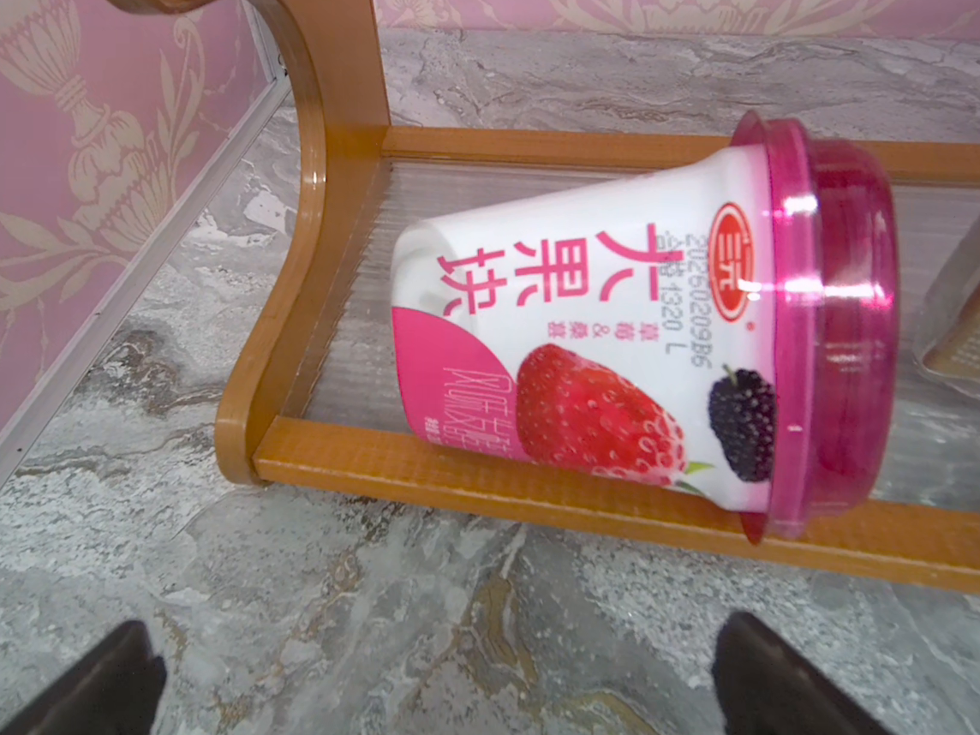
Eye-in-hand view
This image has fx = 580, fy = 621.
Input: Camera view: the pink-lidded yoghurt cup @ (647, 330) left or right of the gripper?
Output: That's right.
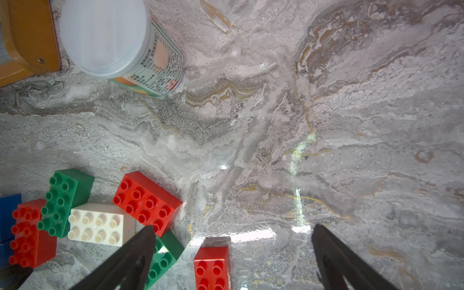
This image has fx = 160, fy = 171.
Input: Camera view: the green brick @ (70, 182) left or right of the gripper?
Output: That's left.
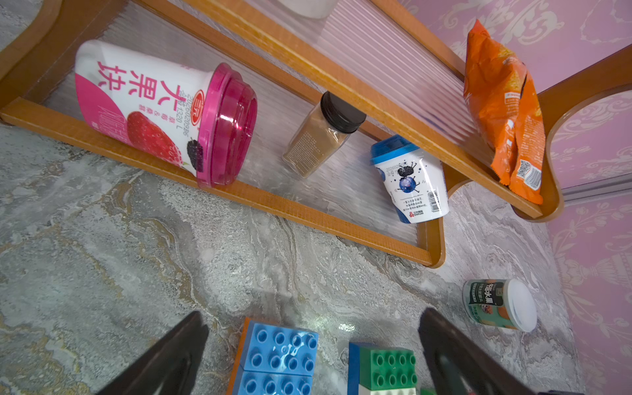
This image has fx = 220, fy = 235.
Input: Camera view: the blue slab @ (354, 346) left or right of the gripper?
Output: That's right.
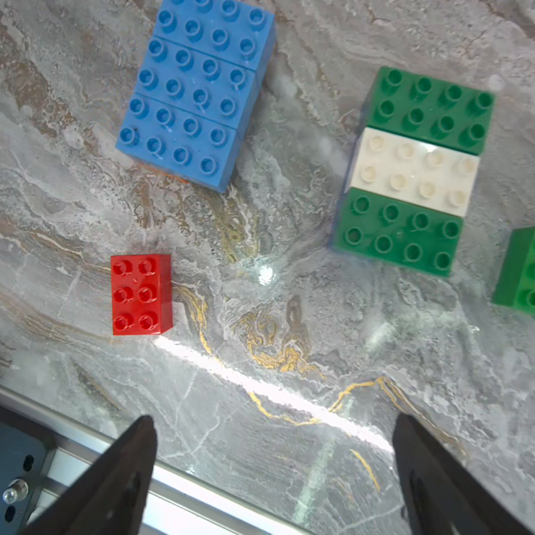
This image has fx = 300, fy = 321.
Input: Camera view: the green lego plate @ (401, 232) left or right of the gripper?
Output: That's right.
